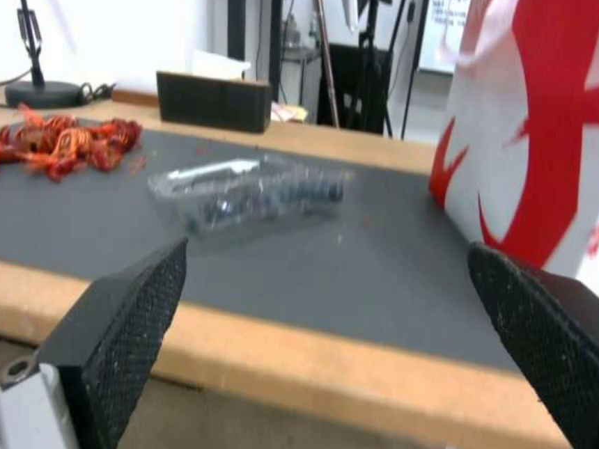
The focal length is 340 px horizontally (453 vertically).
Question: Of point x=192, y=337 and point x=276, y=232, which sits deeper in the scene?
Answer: point x=276, y=232

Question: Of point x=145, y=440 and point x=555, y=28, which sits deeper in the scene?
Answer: point x=145, y=440

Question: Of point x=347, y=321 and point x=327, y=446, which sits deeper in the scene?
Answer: point x=327, y=446

